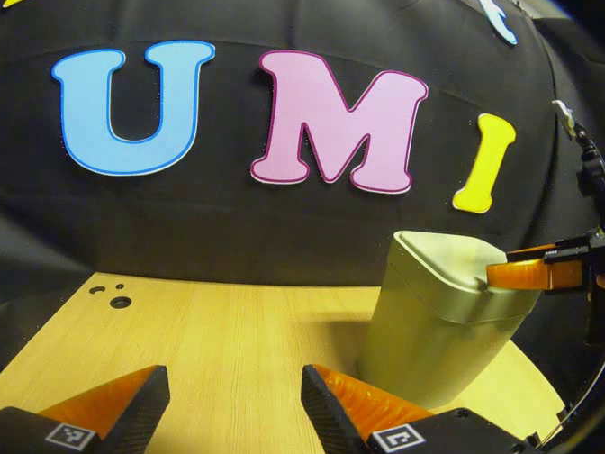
> Estimate depth: the bin at (433, 332). Report lengths in metres. Roughly is fine.
About 0.30 m
> Estimate depth: the point at (325, 48). Report lengths in metres. Roughly is fine.
About 0.47 m
> Estimate depth: the point at (148, 50). Report lengths in metres. Roughly is fine.
About 0.37 m
> Estimate depth: the point at (188, 332). Report lengths in metres. Roughly is fine.
About 0.50 m
> Estimate depth: the point at (181, 154). Report lengths in metres. Roughly is fine.
About 0.48 m
> Estimate depth: the point at (292, 317). Report lengths in metres. Roughly is fine.
About 0.61 m
> If you stretched a string from the point at (181, 154) straight to the bin at (433, 332), how long would it be? Report lengths in metres. Roughly is fine.
About 0.51 m
